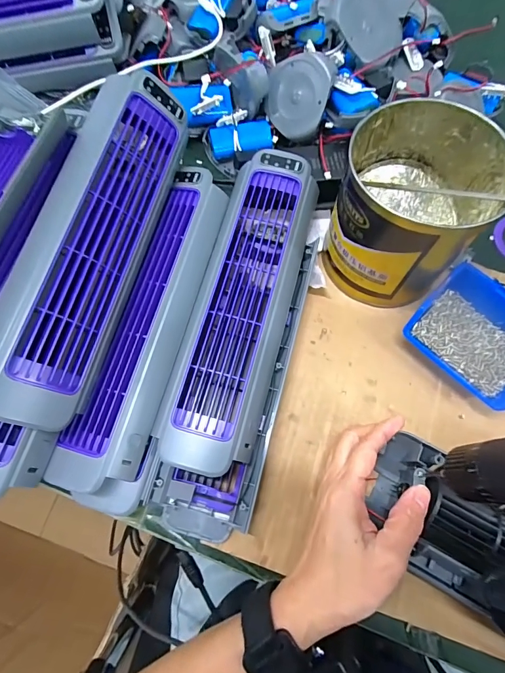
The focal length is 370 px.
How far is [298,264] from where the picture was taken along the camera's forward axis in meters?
0.35

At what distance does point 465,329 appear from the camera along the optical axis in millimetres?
349

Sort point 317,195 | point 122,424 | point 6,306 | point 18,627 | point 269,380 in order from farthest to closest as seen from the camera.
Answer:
point 18,627 → point 317,195 → point 269,380 → point 122,424 → point 6,306

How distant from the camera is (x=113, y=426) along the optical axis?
0.29m

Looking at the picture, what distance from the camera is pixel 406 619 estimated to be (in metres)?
0.29

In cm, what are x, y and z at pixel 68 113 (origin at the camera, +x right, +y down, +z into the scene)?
(-15.2, -18.4, 30.7)

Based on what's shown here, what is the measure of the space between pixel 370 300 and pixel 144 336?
21.3 centimetres

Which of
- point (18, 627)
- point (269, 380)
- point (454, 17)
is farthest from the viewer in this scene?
point (18, 627)

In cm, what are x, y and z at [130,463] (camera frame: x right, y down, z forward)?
(-9.6, 9.9, 29.0)

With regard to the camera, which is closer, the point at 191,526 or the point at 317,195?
the point at 191,526

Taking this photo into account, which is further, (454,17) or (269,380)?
(454,17)

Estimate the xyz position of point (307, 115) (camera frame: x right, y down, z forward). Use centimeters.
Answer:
(5.8, -23.5, 39.4)

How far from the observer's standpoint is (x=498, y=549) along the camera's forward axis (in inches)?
9.95

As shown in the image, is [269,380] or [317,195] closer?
[269,380]

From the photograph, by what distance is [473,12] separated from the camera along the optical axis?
52.2cm

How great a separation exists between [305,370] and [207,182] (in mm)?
203

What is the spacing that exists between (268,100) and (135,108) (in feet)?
0.54

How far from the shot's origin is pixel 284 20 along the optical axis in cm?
39.6

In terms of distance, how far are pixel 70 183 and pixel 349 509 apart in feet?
1.04

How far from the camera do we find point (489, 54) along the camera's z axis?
0.53 m

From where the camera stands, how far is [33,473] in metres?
0.28

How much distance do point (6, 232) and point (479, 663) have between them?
478mm

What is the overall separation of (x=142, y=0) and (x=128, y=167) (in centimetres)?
26.8
